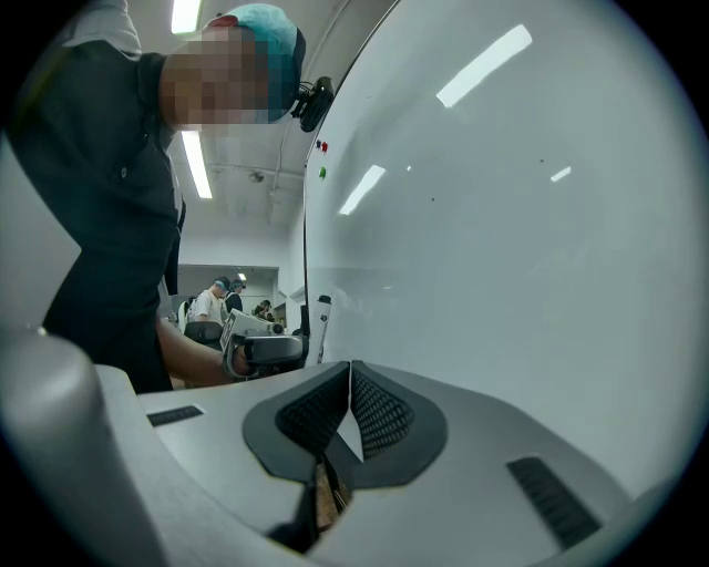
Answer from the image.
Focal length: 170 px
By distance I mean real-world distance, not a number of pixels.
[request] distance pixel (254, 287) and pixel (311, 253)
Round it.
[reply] 4.23 m.
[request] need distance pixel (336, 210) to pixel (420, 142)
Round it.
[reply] 0.21 m.
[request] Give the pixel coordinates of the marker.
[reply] (324, 322)
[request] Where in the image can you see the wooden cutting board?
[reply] I don't see the wooden cutting board anywhere in the frame.
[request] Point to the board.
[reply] (499, 223)
